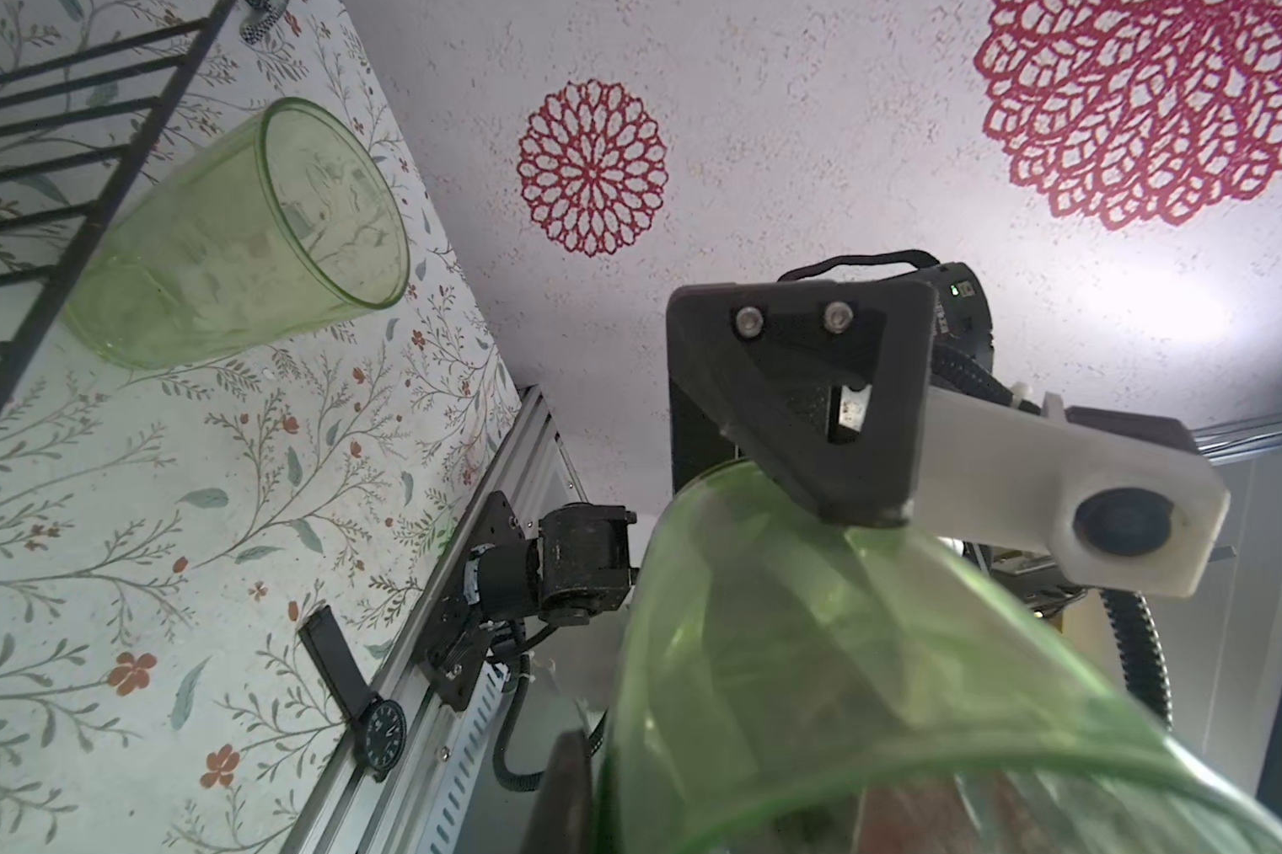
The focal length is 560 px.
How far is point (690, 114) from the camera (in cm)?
59.7
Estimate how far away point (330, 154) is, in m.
0.24
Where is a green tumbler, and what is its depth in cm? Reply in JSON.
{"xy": [260, 247], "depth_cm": 21.4}
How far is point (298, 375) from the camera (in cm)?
38.0
